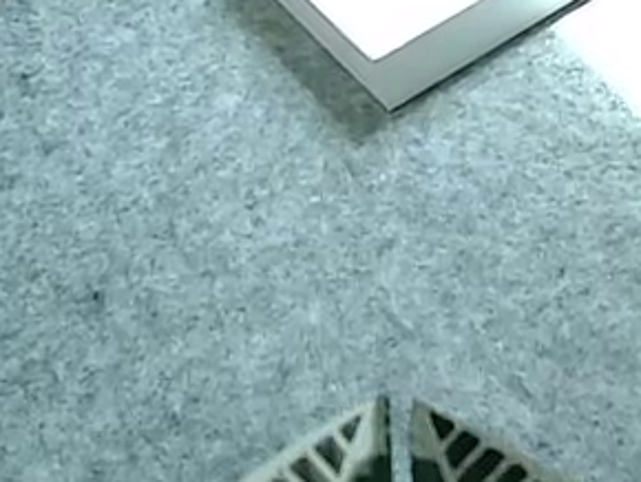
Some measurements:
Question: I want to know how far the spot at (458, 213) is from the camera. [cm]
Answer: It's 27.9 centimeters away.

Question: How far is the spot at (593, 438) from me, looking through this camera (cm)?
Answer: The depth is 22.7 centimeters.

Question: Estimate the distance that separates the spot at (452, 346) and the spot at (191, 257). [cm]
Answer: Around 8.6 centimeters.

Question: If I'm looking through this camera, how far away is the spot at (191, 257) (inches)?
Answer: Close to 11.7 inches.

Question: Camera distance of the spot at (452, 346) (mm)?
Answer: The depth is 253 millimeters.

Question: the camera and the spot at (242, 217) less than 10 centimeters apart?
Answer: No

